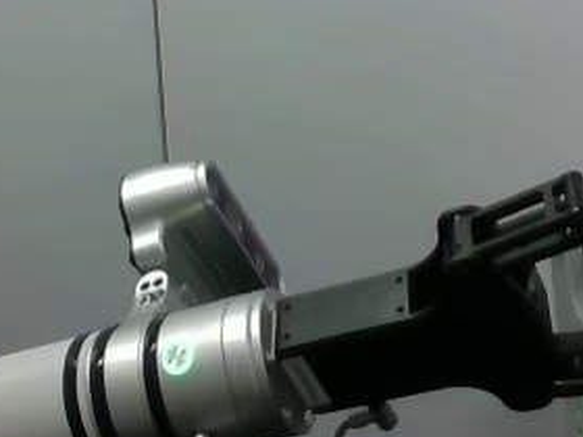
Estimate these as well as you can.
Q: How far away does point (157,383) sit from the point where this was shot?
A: Its depth is about 47.8 centimeters.
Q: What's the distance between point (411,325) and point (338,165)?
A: approx 41.8 centimeters
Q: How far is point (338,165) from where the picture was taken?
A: About 86.5 centimeters from the camera.
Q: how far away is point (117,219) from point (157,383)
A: Estimated: 37.2 centimeters.
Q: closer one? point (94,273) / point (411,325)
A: That would be point (411,325).
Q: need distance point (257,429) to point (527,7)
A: It comes to 50.0 centimeters.
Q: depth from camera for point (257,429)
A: Maybe 47.7 centimeters.
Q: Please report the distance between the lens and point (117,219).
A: Close to 83.9 centimeters.
